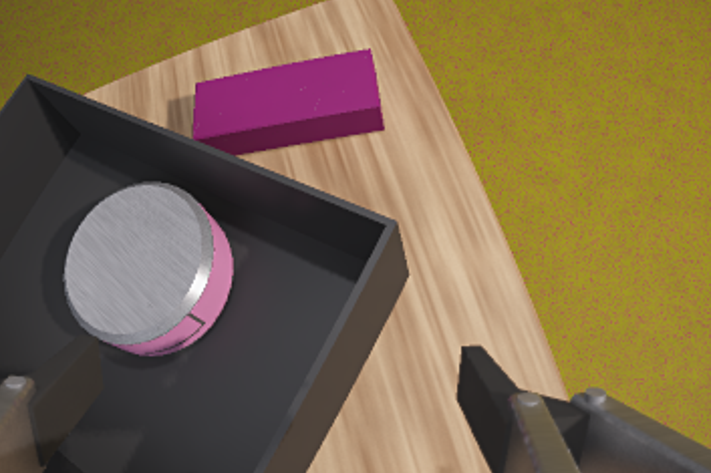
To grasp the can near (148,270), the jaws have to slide left.
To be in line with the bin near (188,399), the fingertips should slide 5 cm to the left.
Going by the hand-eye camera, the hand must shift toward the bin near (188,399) down.
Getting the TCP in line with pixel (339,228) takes 2 cm to the right and 1 cm up.
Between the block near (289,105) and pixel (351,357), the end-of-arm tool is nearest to pixel (351,357).
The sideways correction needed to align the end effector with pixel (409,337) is 5 cm to the right.
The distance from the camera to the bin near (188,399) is 27 cm.
